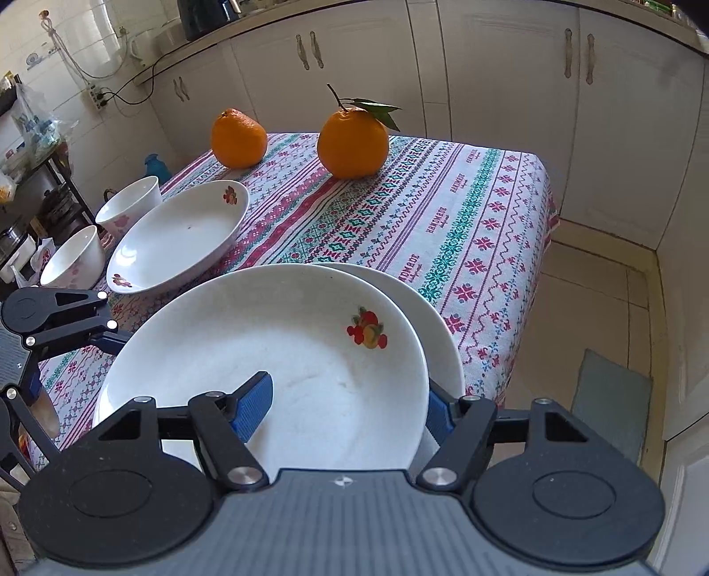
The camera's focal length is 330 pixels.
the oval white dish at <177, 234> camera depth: 36.2 centimeters
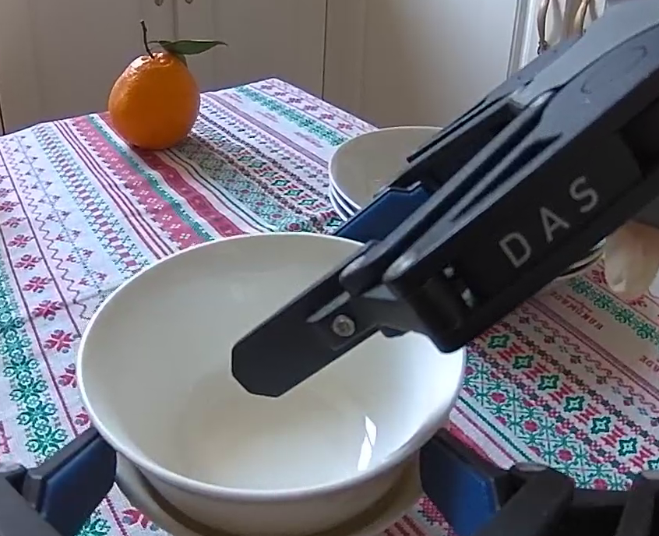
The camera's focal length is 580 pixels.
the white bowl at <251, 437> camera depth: 17.7 centimeters
